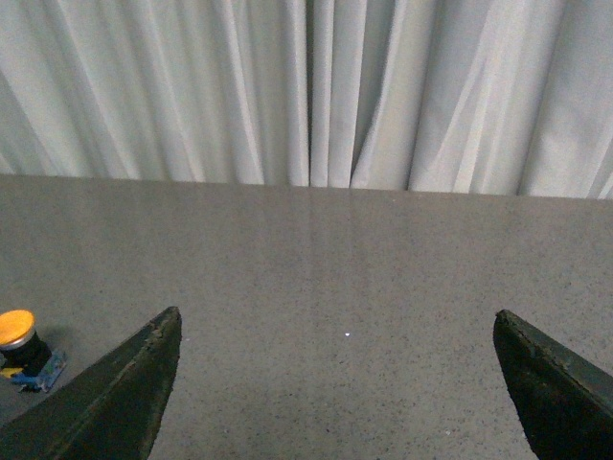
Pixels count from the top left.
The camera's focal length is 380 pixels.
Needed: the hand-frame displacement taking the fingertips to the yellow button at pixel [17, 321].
Left: 255 millimeters / down: 156 millimeters / forward: 165 millimeters.
